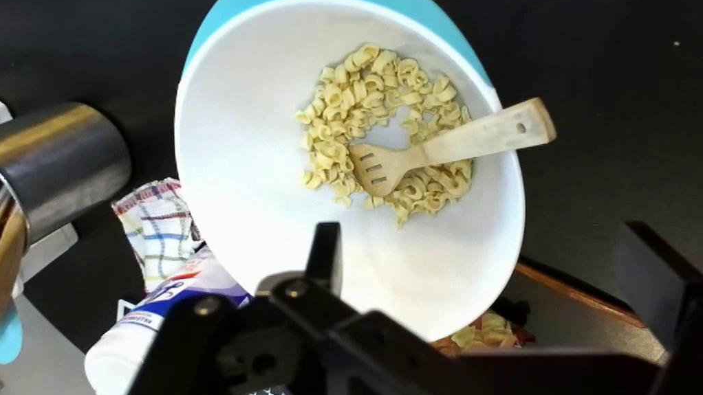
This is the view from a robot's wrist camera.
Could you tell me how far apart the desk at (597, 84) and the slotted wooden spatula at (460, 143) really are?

Looks like 6.9 inches.

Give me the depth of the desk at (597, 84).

It's 16.9 inches away.

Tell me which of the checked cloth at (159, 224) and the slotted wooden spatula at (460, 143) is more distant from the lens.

It's the checked cloth.

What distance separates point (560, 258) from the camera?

Looks like 20.3 inches.

